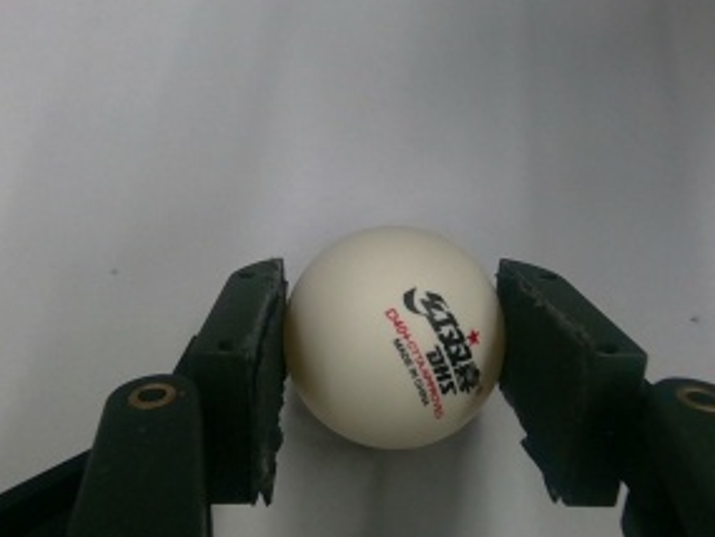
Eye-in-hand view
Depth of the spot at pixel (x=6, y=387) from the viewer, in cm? 11.4
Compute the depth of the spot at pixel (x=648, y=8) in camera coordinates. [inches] 6.5
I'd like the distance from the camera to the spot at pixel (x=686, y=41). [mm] 159
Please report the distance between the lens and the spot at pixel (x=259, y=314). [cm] 7.5
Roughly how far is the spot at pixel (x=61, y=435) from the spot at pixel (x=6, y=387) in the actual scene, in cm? 1.7
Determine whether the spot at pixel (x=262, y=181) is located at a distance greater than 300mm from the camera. no
